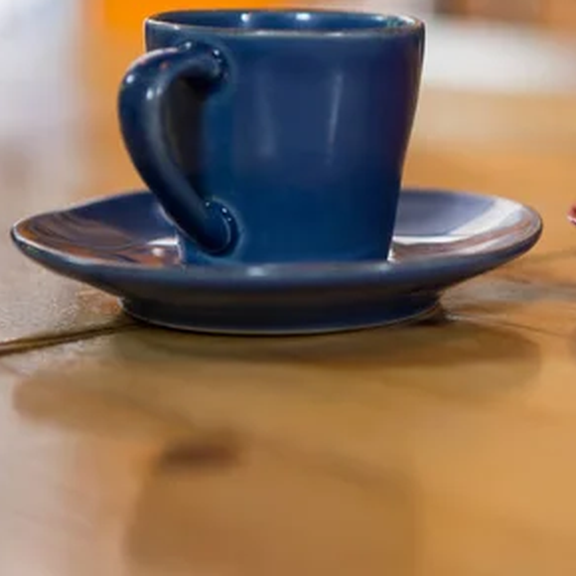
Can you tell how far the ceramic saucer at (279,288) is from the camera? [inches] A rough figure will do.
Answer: approximately 22in
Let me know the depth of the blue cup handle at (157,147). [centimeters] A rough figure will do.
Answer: approximately 57cm
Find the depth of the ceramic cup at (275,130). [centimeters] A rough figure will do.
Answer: approximately 58cm
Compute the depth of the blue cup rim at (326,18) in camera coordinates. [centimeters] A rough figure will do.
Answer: approximately 62cm
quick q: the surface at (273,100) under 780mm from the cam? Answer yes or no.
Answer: yes
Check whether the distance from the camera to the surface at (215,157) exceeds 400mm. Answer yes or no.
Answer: yes
